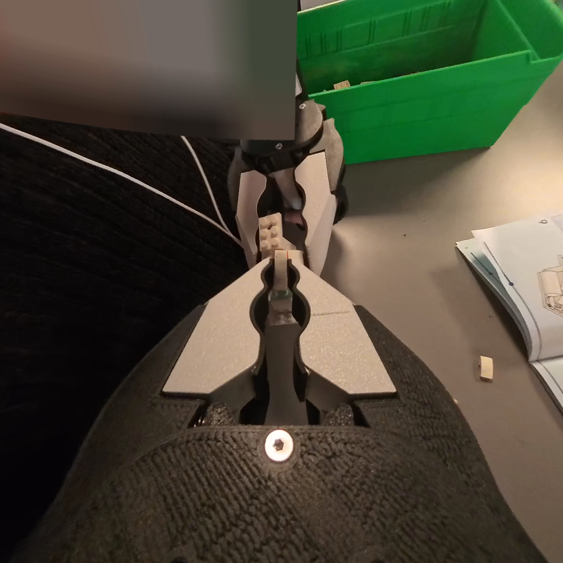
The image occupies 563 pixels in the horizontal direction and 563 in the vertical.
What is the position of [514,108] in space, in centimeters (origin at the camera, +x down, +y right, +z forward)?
(-18.1, 24.3, 24.7)

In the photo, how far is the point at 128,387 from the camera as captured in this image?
0.216 ft

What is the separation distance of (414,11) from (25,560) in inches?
21.75

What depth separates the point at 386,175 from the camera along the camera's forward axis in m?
0.31

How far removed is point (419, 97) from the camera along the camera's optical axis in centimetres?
24.2

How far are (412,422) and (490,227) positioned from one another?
11.19 inches

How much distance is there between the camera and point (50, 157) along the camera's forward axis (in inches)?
4.73

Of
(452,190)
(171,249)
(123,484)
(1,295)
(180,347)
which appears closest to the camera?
(123,484)

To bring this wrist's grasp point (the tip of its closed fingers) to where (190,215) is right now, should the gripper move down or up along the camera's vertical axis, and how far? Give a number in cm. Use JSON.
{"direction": "up", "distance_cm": 4.0}

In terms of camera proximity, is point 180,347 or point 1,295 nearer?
point 180,347

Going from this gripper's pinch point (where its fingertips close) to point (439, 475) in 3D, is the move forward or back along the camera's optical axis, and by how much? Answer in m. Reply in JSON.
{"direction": "back", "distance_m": 0.108}

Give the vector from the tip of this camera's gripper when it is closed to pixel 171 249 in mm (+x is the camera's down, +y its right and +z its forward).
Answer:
(-10, -79, 16)

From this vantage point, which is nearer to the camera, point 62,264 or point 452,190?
point 62,264

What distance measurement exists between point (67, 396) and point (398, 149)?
15.26 inches

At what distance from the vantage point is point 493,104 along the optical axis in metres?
0.24

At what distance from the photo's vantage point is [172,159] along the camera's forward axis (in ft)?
0.63

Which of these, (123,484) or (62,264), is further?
(62,264)

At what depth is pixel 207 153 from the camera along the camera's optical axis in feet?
0.77

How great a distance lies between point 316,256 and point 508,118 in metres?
0.29

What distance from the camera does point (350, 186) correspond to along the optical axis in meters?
0.32

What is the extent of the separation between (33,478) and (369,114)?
1.244 ft

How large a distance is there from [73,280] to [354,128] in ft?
1.00

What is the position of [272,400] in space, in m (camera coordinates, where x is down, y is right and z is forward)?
(0.114, -0.008, 0.225)

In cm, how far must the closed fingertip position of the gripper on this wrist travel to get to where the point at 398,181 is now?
23.8

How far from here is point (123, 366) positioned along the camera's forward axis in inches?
5.24

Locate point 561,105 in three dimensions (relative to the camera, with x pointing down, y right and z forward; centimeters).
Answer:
(-22.0, 34.9, 29.5)

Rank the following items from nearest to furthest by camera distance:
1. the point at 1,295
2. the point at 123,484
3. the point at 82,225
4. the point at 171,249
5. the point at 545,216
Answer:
the point at 123,484 → the point at 1,295 → the point at 82,225 → the point at 171,249 → the point at 545,216
